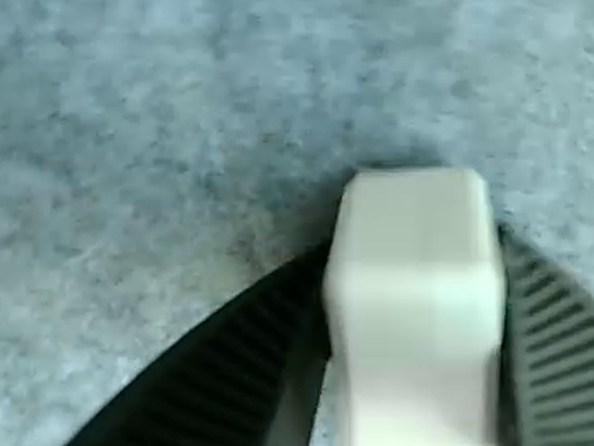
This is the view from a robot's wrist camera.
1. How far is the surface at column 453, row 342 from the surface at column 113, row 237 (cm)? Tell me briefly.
The surface at column 453, row 342 and the surface at column 113, row 237 are 5.3 cm apart.
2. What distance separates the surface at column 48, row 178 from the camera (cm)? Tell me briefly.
The surface at column 48, row 178 appears at a camera distance of 11.3 cm.
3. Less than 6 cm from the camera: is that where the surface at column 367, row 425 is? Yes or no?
no
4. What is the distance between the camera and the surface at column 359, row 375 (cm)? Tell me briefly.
The surface at column 359, row 375 has a depth from the camera of 10.4 cm.
